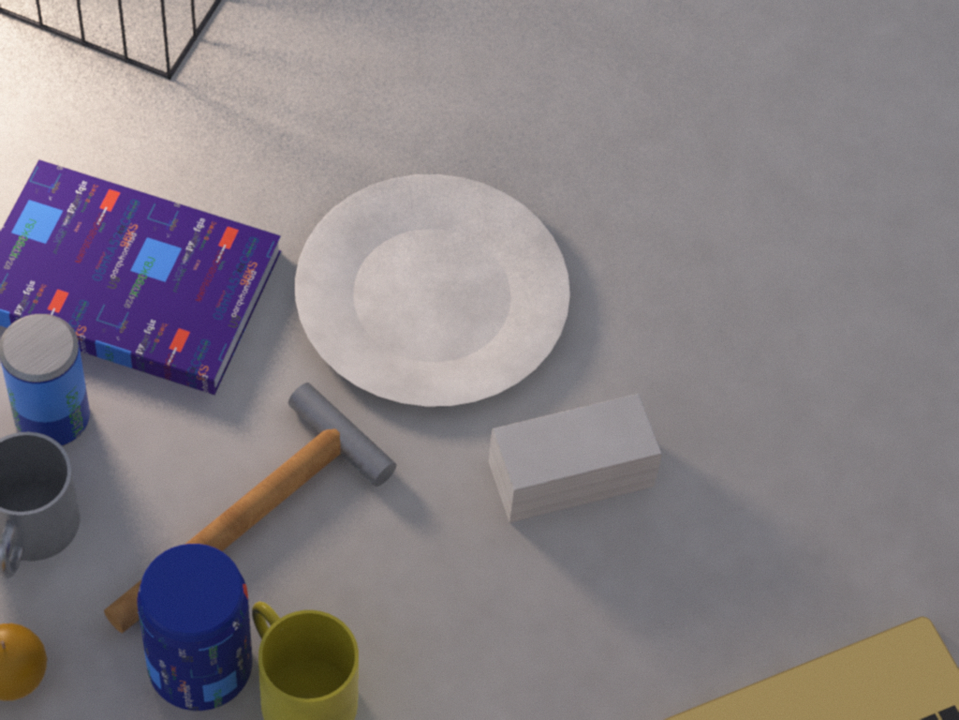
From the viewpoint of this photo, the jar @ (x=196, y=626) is 1.91 metres away.
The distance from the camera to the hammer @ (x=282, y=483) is 2.12 metres.
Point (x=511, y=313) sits 2.24 metres from the camera.
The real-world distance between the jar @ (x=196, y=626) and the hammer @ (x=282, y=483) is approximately 0.23 metres.
